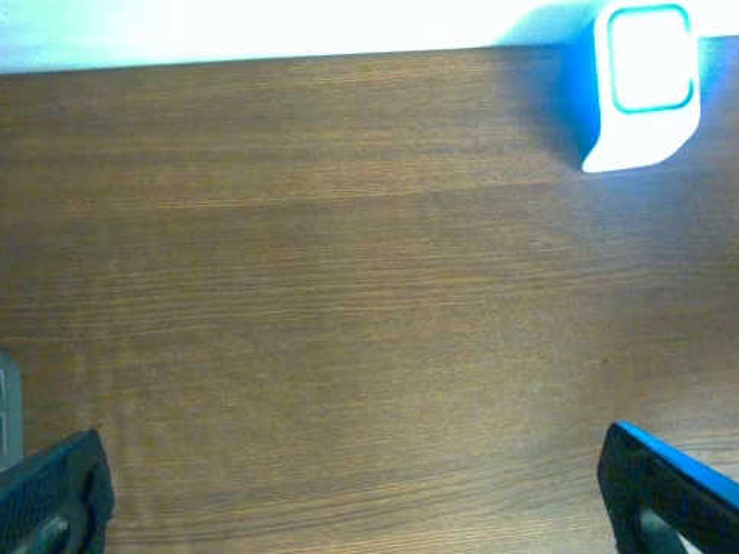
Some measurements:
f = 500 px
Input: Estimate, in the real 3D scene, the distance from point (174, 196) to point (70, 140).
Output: 113 millimetres
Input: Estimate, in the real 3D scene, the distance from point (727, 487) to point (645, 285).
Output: 423 millimetres
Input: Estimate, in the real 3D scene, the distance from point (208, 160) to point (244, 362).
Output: 186 millimetres
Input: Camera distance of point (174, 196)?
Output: 441 millimetres
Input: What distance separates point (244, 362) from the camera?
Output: 411 millimetres
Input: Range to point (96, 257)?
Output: 424 millimetres
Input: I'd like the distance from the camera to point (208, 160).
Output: 451 millimetres
